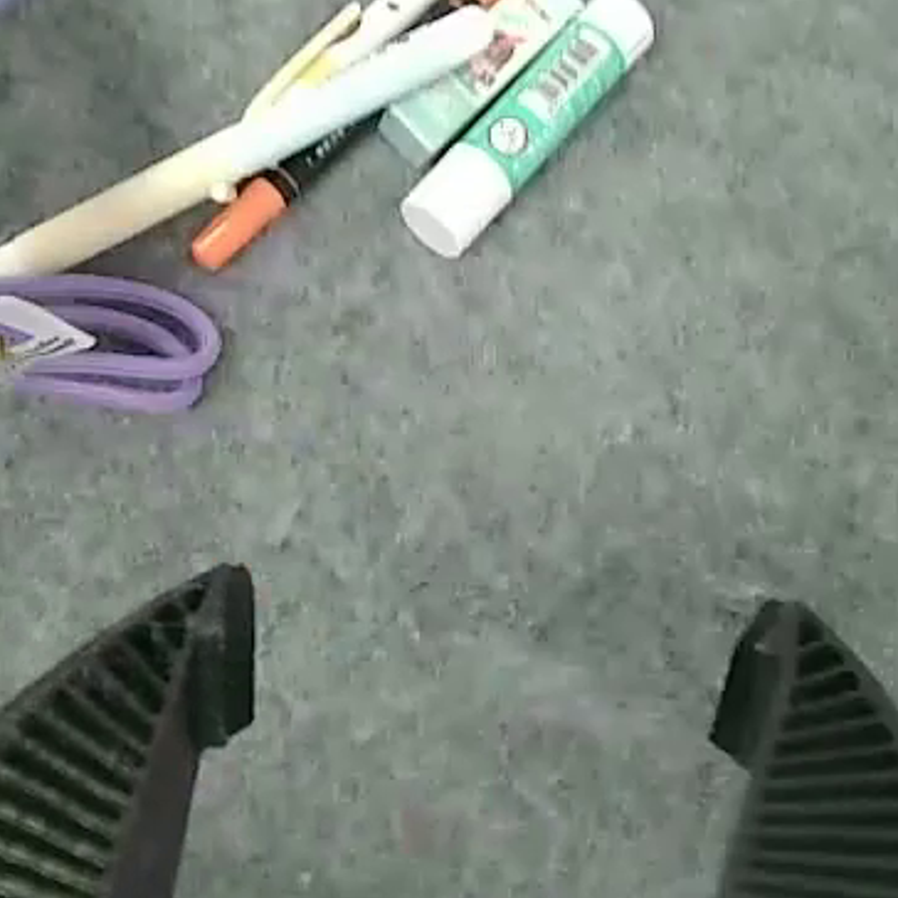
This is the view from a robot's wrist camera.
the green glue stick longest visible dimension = 8.5 centimeters
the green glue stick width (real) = 1.9 centimeters
